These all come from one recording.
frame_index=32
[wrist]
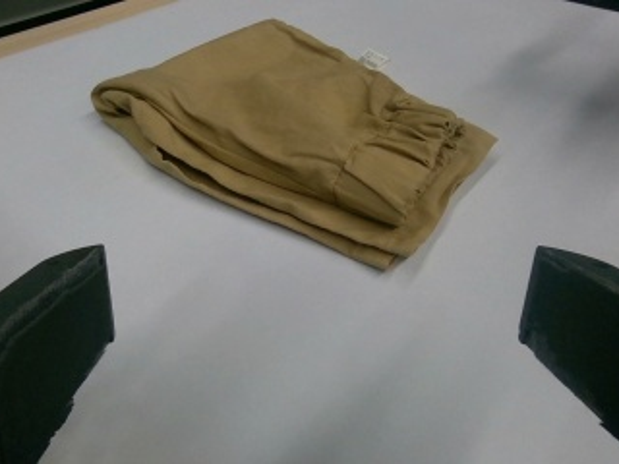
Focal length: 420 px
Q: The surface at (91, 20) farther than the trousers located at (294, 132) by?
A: about 8.3 inches
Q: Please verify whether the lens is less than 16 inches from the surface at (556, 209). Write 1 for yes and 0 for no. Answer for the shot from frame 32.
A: 1
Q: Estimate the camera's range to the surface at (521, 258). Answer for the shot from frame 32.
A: about 8.9 inches
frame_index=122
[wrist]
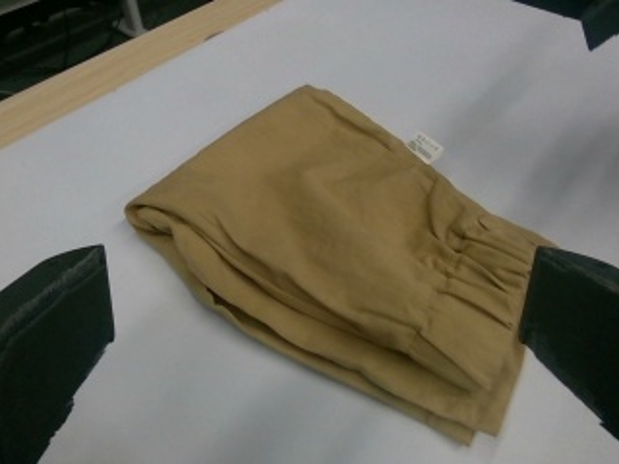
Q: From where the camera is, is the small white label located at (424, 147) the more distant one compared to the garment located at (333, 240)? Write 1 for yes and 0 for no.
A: 1
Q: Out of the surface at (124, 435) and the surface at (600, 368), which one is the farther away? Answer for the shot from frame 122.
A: the surface at (124, 435)
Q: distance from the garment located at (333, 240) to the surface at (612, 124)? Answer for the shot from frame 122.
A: about 10.8 inches
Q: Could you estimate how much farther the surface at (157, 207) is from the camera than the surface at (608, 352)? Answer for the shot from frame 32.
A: about 6.2 inches
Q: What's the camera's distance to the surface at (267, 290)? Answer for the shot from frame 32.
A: about 7.9 inches
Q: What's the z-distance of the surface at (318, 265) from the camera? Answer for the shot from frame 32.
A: about 8.4 inches
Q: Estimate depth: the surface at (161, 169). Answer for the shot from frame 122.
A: about 11.8 inches
